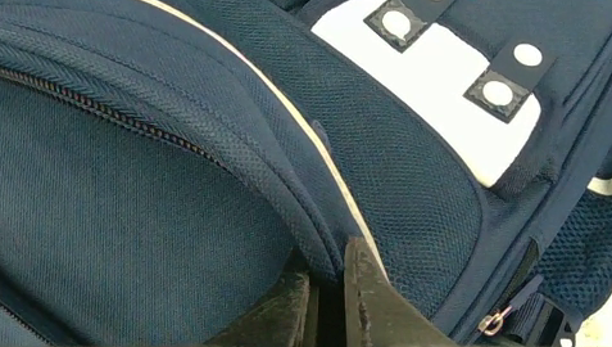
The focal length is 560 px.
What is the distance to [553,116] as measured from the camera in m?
0.25

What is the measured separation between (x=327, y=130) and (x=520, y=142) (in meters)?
0.09

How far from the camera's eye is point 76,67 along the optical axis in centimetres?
12.7

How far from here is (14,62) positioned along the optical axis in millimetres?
134

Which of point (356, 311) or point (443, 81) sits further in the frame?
point (443, 81)

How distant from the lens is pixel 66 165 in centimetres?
21.2

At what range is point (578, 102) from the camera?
0.26 meters

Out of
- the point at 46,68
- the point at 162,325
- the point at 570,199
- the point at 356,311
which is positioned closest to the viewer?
the point at 356,311

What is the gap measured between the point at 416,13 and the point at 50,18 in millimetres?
176

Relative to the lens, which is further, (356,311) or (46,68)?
(46,68)

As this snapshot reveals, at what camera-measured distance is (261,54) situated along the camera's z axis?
9.15 inches

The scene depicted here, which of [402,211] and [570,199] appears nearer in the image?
[402,211]

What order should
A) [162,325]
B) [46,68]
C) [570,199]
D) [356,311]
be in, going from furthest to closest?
[570,199], [162,325], [46,68], [356,311]

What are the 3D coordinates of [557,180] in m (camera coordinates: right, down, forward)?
(0.111, 0.003, 0.239)

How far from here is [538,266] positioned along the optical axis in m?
0.24

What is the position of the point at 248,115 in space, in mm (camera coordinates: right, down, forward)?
(-13, -13, 127)

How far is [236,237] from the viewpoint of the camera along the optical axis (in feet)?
0.66

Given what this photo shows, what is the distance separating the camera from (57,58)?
129 mm

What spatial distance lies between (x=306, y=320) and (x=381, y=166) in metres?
0.13

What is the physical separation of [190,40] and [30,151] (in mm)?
106

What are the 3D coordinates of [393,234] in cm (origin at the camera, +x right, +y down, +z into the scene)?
(3.2, 2.2, 20.1)

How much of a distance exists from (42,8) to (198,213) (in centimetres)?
8.7

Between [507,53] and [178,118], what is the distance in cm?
19.4
